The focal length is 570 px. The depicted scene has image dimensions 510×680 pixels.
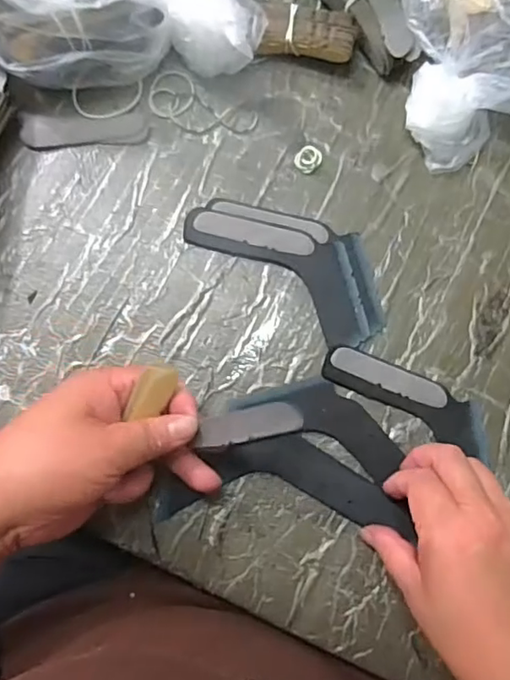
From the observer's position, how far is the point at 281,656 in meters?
0.35

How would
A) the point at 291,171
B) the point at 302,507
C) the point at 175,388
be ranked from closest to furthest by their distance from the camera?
the point at 175,388, the point at 302,507, the point at 291,171

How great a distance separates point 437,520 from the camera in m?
0.29

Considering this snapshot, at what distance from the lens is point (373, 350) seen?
0.38 meters

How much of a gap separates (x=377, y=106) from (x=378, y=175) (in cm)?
5.5

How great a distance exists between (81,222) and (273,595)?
0.28m

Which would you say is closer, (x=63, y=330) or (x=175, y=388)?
(x=175, y=388)

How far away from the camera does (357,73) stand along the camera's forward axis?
16.53 inches

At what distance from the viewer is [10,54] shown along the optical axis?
37.2 centimetres

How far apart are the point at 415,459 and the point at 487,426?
0.226 ft

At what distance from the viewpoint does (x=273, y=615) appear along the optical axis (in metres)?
0.35

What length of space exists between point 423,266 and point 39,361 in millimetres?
268

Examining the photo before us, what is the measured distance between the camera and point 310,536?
1.190 feet

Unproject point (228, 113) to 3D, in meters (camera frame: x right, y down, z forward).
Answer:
(-0.018, -0.164, 0.410)

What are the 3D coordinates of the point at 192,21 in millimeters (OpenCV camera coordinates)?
(-39, -206, 367)

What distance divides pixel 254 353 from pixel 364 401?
3.18 inches

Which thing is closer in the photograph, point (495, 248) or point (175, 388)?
point (175, 388)

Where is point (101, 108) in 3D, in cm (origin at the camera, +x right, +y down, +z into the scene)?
(-10.7, -16.4, 41.1)

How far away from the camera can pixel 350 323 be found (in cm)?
38.4

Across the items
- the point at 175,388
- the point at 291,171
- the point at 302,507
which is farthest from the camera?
the point at 291,171

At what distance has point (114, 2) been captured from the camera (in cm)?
35.9

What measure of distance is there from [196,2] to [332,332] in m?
0.23
